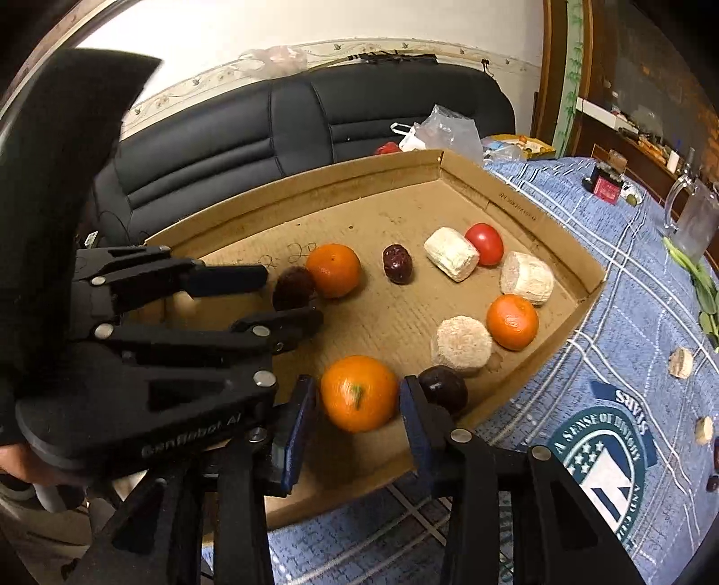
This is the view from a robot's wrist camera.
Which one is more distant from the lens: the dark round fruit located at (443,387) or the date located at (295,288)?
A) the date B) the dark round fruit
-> A
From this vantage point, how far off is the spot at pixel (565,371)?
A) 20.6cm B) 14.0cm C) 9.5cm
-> B
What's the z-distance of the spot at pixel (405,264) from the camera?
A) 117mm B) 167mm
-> B
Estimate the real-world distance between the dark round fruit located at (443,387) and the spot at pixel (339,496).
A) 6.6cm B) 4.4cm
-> A
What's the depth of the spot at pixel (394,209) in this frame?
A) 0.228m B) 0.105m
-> A
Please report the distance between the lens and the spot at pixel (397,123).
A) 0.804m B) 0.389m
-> A
